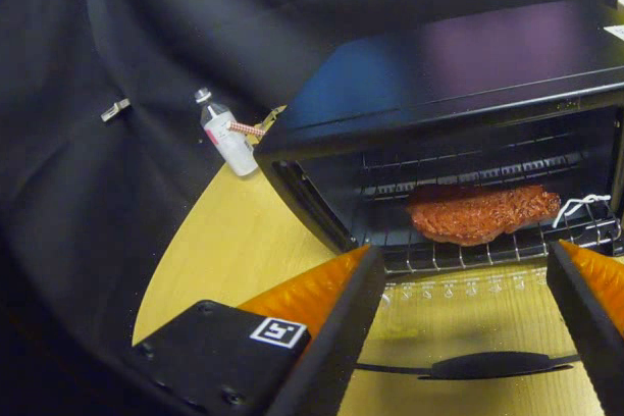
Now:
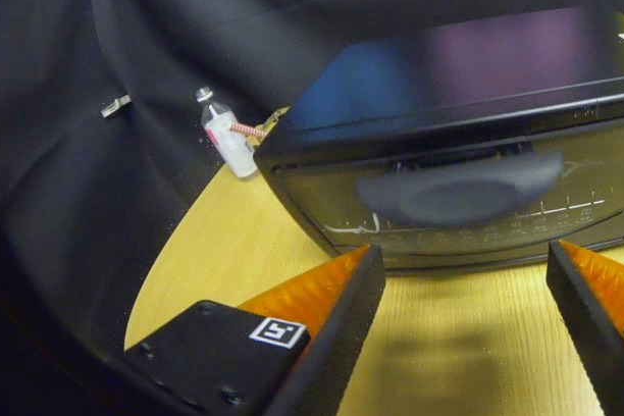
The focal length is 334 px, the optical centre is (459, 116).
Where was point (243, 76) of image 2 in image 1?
[240, 77]
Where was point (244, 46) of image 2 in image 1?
[234, 52]
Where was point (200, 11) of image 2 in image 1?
[188, 18]
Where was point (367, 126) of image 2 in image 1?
moved
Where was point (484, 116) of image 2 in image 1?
moved
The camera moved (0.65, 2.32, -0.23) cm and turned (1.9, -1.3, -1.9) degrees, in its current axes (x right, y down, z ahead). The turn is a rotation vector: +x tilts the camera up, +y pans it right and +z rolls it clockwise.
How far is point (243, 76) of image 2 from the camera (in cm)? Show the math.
Same point in image 1: (240, 77)
Lens distortion: too large to triangulate
Estimated depth ≈ 70.5 cm
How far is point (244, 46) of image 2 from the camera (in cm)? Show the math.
Same point in image 1: (234, 52)
Lens distortion: too large to triangulate
Estimated depth ≈ 67.0 cm
